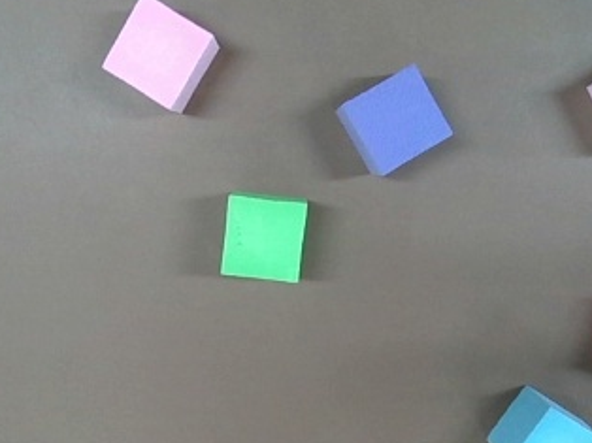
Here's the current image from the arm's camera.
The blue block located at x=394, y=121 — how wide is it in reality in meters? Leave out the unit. 0.065
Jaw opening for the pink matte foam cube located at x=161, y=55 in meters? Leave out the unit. 0.065
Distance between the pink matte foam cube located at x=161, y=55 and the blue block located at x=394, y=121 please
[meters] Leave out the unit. 0.178
